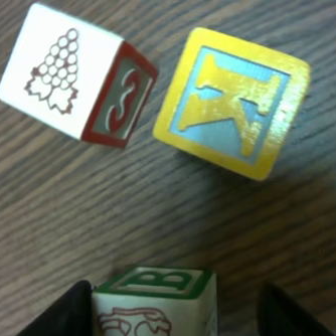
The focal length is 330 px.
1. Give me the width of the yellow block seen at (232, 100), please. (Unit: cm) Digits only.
3.0
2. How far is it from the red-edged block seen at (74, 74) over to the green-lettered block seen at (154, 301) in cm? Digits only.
6.4
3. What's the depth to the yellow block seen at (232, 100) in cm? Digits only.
7.8
